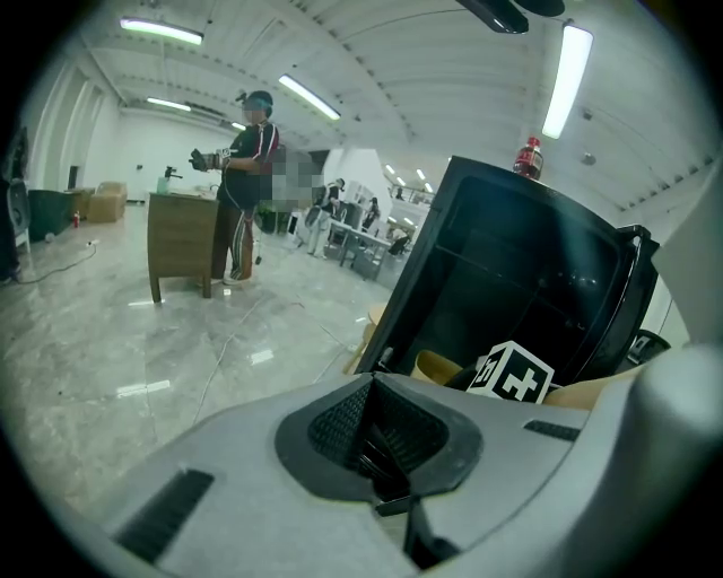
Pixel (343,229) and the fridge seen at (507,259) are 11.3 ft apart.
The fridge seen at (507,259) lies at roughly 1.4 ft from the camera.
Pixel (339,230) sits 11.8 ft from the camera.
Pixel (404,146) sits 8.6 ft from the camera.
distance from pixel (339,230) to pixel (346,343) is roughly 9.5 ft
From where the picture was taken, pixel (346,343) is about 4.3 ft away.
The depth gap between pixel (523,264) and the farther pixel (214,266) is 2.8 ft.
